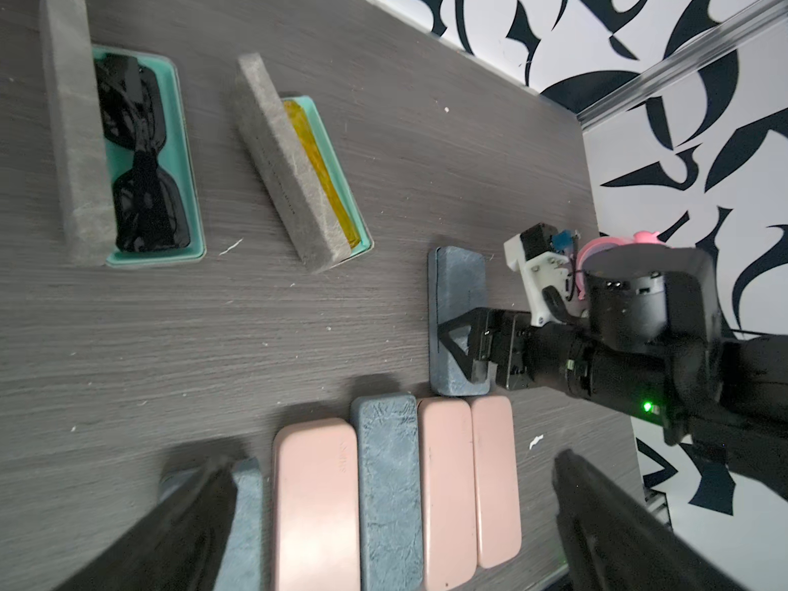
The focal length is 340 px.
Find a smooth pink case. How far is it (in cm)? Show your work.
Pixel: (315, 449)
Endpoints: (274, 509), (358, 509)
Size in the image = 358 − 274 = 84 px
Physical size ≈ 7.0 cm
Depth = focal length × physical size / size in the image = 340 × 7.0 / 84 = 28.3 cm
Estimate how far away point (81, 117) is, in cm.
19.4
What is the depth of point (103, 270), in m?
0.252
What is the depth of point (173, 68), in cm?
29.1
